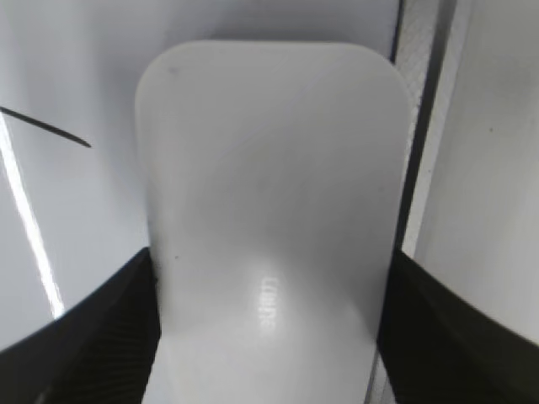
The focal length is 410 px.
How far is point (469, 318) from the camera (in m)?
0.081
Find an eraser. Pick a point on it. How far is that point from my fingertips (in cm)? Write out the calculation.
Where the fingertips would meet: pixel (267, 273), depth ≈ 12.1 cm
Eraser: pixel (269, 168), depth ≈ 9.8 cm
Forward = object depth − fingertip depth = 9.8 − 12.1 = -2.3 cm
Right of the fingertips ≈ 0.1 cm
Down from the fingertips ≈ -3.0 cm
Distance = √(forward² + right² + down²) = √((-2.3)² + 0.1² + (-3.0)²) = 3.8 cm
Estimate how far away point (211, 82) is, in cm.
9.2
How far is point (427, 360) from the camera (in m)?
0.083
